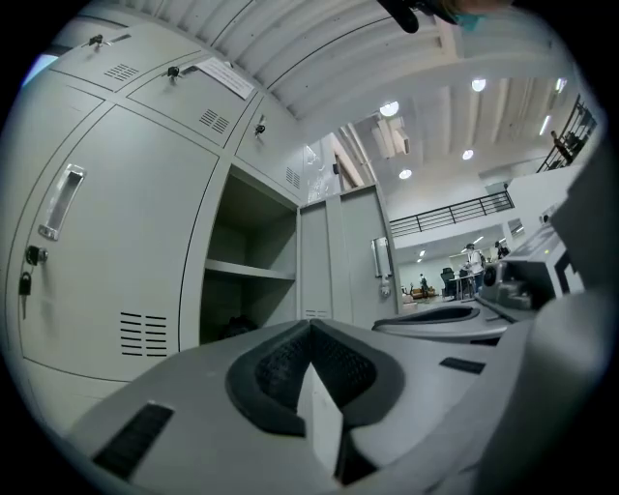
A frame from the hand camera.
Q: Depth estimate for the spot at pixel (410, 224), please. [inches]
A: 188.4 inches
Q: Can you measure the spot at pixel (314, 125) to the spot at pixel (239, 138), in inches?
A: 52.1 inches
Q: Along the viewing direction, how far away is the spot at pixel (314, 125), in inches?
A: 47.8 inches
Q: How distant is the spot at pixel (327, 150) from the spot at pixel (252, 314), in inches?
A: 102.3 inches
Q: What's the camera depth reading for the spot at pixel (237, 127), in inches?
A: 11.9 inches
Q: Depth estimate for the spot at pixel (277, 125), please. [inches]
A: 17.7 inches
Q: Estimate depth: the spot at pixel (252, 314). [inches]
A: 21.8 inches
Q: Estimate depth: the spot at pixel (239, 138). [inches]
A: 12.0 inches
